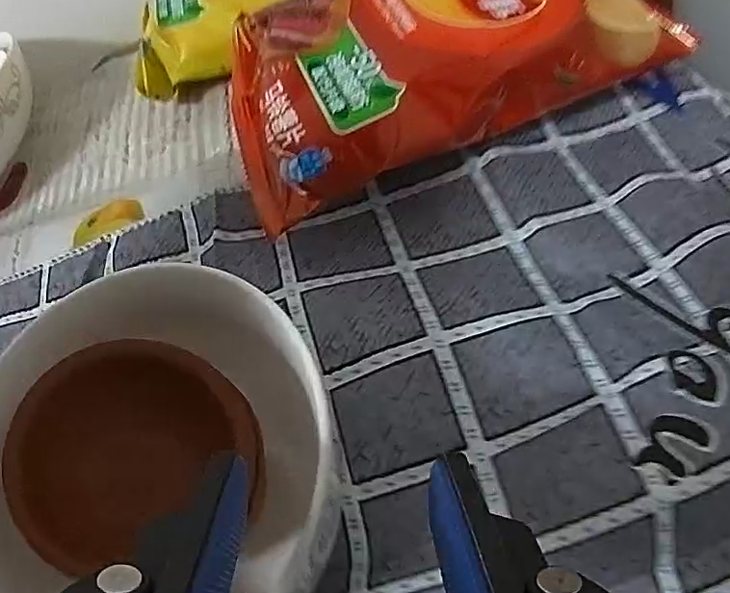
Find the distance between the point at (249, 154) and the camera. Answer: 9.1in, roughly.
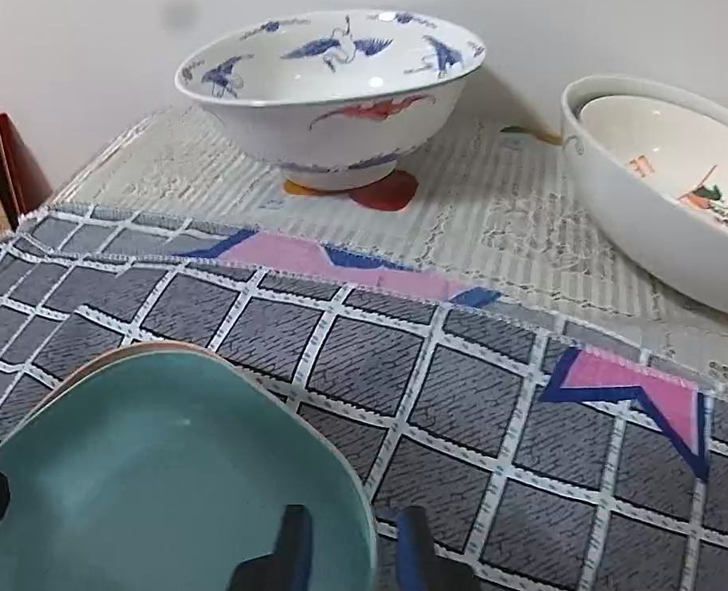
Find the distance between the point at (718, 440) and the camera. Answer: 6.5in, roughly.
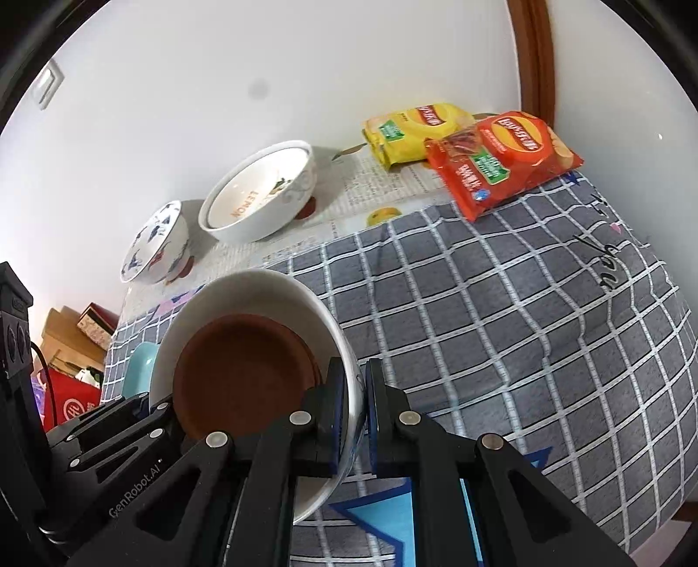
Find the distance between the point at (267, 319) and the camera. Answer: 4.8in, roughly.
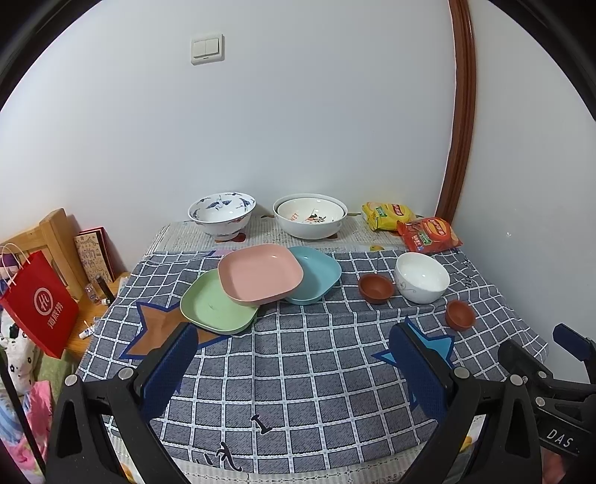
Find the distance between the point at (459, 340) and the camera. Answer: 13.0in, roughly.
